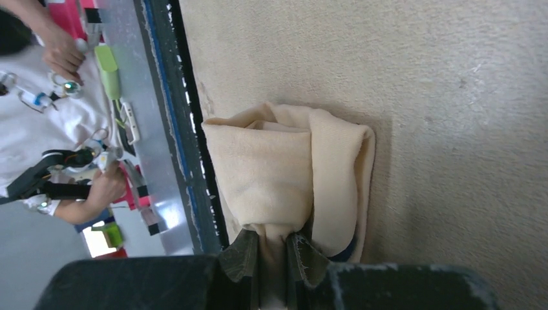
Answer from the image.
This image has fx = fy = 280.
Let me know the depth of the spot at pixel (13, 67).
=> approximately 795 mm
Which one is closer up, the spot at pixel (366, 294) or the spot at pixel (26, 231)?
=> the spot at pixel (366, 294)
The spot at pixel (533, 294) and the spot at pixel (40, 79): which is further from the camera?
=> the spot at pixel (40, 79)
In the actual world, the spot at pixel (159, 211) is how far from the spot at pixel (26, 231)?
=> approximately 2316 mm
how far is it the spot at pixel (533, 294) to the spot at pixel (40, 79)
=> approximately 1118 mm
